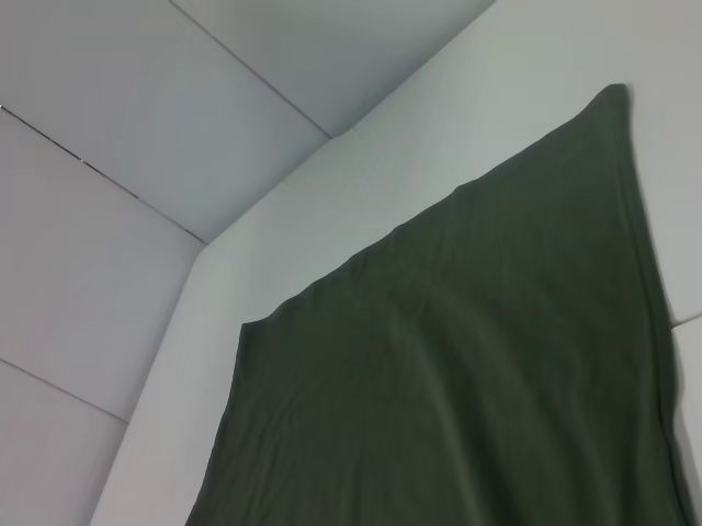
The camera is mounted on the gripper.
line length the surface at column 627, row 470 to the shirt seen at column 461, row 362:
16.6 centimetres
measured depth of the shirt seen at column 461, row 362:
49.4 centimetres
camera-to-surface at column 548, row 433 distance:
39.5 centimetres
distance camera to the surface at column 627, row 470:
34.3 centimetres
